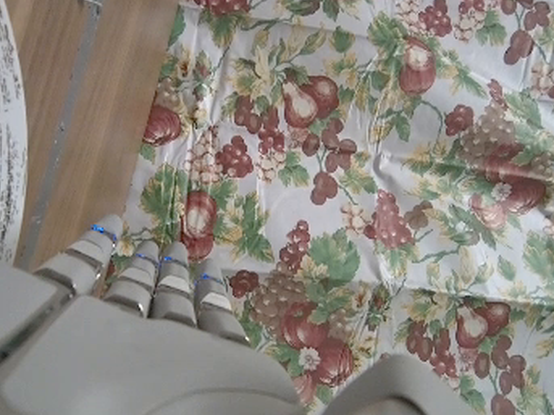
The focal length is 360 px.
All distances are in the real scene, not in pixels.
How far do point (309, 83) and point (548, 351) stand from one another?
0.546m

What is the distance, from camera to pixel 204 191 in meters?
0.513

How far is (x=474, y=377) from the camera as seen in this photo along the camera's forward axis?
582 millimetres

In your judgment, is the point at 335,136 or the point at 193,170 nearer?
the point at 193,170

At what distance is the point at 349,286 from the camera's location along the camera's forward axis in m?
0.535

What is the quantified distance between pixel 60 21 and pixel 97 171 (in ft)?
0.499

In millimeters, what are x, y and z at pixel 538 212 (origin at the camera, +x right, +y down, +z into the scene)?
(432, 11, 664)

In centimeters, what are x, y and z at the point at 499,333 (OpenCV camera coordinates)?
(34.2, 18.4, 59.8)

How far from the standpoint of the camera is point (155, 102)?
0.526 meters

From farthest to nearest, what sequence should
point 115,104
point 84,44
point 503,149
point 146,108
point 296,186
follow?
point 503,149
point 296,186
point 146,108
point 115,104
point 84,44

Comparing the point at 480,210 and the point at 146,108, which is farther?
the point at 480,210

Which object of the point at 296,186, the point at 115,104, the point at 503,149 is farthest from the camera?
the point at 503,149

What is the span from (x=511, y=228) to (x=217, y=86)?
20.59 inches

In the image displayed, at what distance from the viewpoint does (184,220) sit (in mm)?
496

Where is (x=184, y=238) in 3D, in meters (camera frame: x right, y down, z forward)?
(-0.132, 0.041, 0.491)

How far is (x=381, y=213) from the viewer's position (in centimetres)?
58.6

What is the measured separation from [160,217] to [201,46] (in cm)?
25.1

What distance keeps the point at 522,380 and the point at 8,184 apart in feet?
2.366

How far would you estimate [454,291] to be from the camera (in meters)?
0.564

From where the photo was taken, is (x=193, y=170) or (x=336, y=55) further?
(x=336, y=55)

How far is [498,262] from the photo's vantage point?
0.601 metres

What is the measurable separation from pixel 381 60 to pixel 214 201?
0.323 meters

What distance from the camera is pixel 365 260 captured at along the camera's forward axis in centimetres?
54.6
